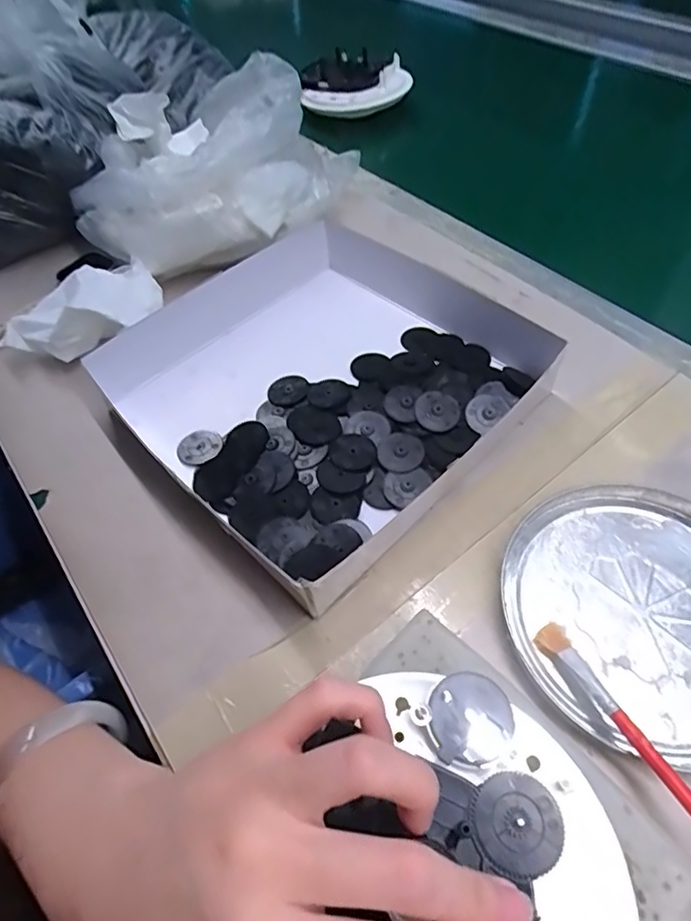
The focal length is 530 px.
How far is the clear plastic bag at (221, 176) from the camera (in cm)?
40.5
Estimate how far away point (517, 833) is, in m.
0.162
